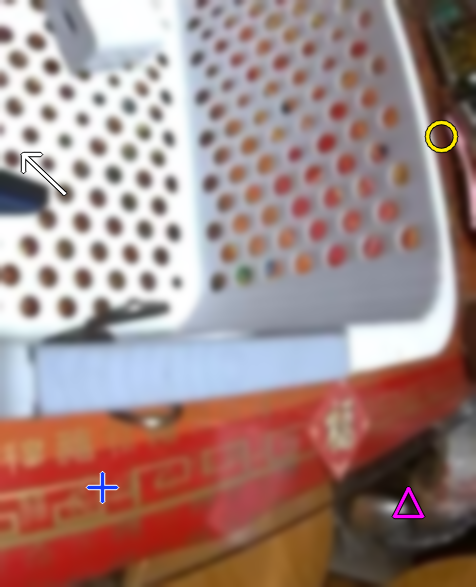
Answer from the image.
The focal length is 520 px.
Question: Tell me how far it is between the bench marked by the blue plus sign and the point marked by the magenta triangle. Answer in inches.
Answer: 30.3 in

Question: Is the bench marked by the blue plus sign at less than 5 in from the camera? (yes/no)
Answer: No

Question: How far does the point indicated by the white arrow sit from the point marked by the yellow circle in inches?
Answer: 19.0 in

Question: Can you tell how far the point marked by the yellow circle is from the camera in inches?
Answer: 20.8 in

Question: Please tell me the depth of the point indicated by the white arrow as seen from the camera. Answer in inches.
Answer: 7.3 in

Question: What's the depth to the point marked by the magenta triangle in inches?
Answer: 32.2 in

